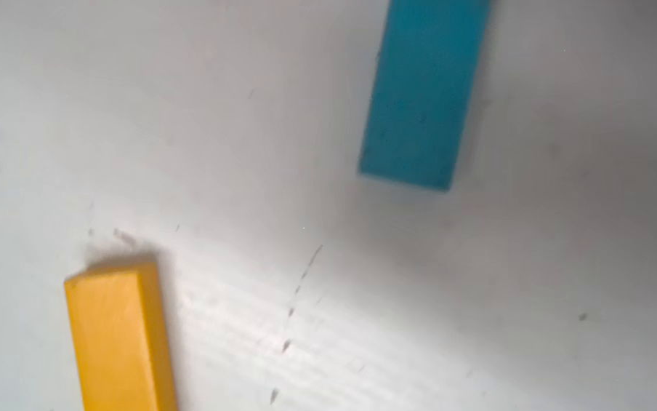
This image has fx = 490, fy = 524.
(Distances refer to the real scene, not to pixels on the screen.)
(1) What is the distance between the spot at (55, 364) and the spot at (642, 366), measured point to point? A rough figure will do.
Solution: They're about 21 cm apart.
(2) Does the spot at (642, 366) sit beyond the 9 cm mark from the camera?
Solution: yes
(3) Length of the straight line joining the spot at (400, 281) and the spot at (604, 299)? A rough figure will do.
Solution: 7 cm or so.
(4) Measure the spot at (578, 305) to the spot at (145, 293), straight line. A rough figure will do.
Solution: Approximately 15 cm.
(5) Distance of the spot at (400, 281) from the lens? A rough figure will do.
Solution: The depth is 17 cm.
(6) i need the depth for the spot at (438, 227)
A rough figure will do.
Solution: 17 cm from the camera.
